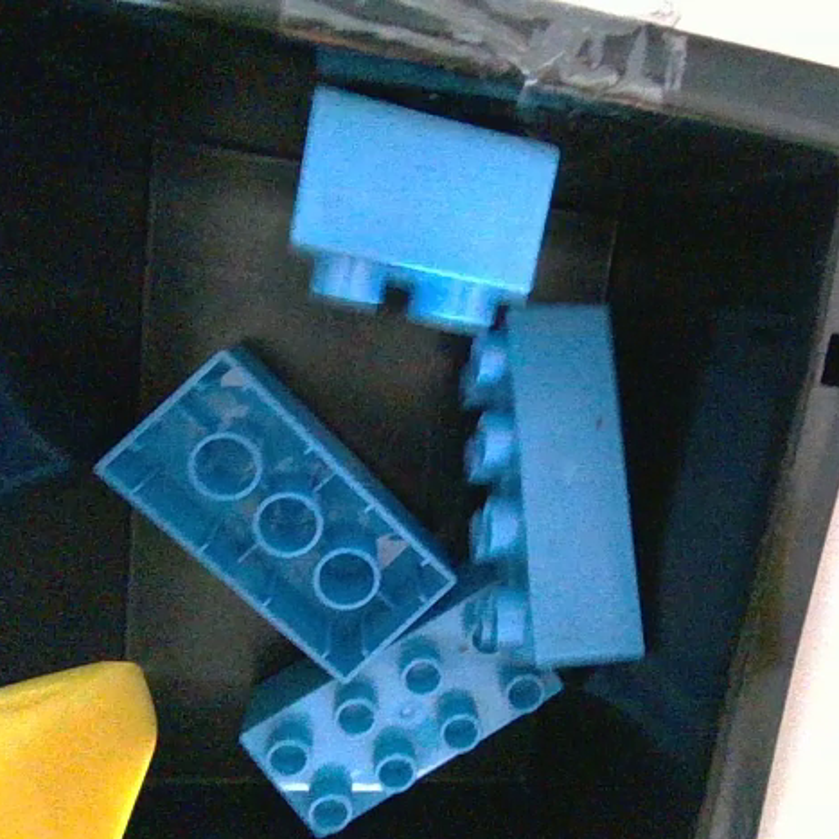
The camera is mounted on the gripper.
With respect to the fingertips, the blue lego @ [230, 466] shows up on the left side of the frame.
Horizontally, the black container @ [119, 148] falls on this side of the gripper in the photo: left
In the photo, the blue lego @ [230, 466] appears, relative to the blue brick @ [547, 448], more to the left.
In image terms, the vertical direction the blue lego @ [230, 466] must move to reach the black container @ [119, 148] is up.
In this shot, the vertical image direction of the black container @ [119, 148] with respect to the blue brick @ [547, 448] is up.
